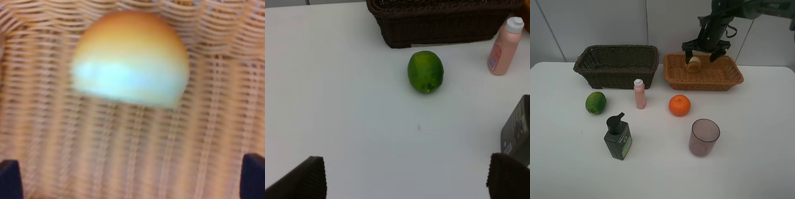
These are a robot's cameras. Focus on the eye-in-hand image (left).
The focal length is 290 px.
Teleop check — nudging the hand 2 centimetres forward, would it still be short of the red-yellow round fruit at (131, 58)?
yep
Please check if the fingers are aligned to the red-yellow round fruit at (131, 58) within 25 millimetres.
nope
